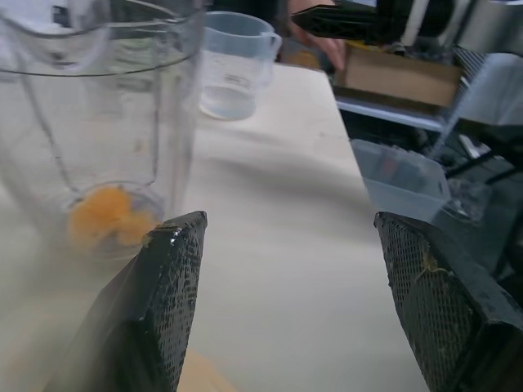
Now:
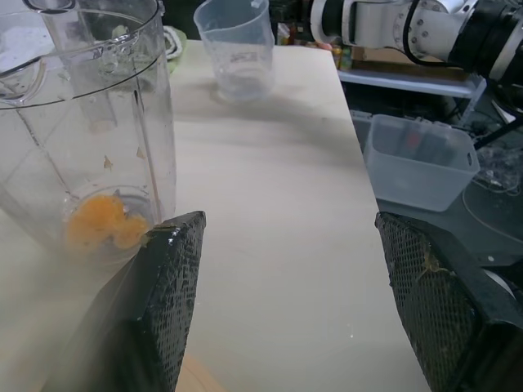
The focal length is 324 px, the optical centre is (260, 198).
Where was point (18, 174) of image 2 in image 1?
[34, 152]
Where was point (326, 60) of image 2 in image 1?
[321, 79]
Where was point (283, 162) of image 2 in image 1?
[282, 173]
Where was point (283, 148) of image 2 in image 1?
[281, 159]
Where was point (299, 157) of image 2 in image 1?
[297, 169]
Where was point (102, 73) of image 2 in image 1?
[146, 51]
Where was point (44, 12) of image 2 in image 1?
out of view
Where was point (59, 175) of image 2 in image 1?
[77, 157]
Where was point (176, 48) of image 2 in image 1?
hidden
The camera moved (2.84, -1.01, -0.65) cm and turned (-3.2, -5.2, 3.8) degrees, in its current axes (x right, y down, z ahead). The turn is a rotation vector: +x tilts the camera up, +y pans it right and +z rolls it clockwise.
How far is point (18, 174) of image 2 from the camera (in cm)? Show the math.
Match in image 1: (34, 152)
Lens distortion: small
Without the rotation = (34, 152) rotated by (3.2, 5.2, -3.8) degrees = (71, 150)
Disparity in x = 71 - 18 = 53 px
Pixels from centre = 71 - 260 = -189 px
Depth = (focal length * move right - pixels from centre * move ahead) / disparity = (324 * 2.84 - (-189) * (-0.65)) / 53 = (920.16 - 122.85) / 53 = 797.31 / 53 = 15.0 cm
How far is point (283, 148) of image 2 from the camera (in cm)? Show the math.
Match in image 1: (281, 159)
Lens distortion: small
Without the rotation = (281, 159) rotated by (3.2, 5.2, -3.8) degrees = (308, 138)
Disparity in x = 308 - 283 = 25 px
Pixels from centre = 308 - 260 = 48 px
Depth = (focal length * move right - pixels from centre * move ahead) / disparity = (324 * 2.84 - 48 * (-0.65)) / 25 = (920.16 - (-31.2)) / 25 = 951.36 / 25 = 38.1 cm
